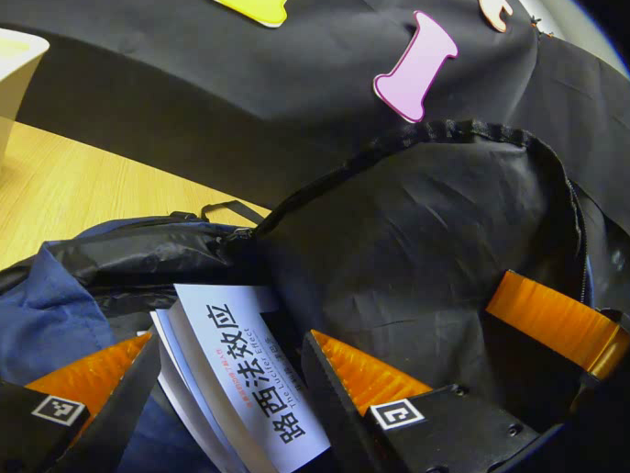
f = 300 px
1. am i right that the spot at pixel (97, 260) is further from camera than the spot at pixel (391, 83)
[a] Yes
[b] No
b
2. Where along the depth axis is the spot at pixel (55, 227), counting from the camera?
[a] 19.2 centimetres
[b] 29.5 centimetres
a
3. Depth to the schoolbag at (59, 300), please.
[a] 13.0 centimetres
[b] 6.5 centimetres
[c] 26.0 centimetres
a
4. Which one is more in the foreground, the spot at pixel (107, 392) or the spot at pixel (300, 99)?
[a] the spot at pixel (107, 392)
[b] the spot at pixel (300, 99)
a
